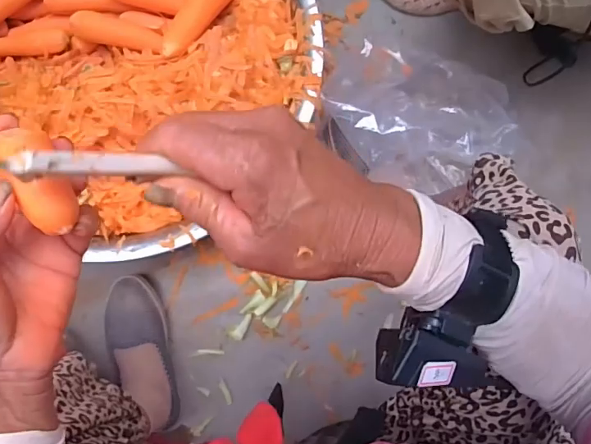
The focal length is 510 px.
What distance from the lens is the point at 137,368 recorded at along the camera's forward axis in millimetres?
637

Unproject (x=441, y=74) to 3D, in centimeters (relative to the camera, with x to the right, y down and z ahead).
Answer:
(21.8, -19.6, 67.1)

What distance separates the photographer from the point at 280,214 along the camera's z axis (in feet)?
0.715

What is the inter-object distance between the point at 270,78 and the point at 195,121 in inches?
15.75

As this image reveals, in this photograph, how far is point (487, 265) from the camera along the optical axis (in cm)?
25.2

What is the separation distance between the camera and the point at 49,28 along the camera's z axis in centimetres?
61.9

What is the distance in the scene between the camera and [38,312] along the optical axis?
9.31 inches

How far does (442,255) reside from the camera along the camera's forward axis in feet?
0.804

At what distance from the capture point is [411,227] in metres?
0.245

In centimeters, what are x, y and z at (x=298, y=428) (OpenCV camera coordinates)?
(2.2, 31.5, 74.6)

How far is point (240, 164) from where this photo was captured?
0.208 m

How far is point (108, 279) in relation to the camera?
0.674 m

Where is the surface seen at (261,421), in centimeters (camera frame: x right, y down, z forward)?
(-2.4, 20.4, 49.7)
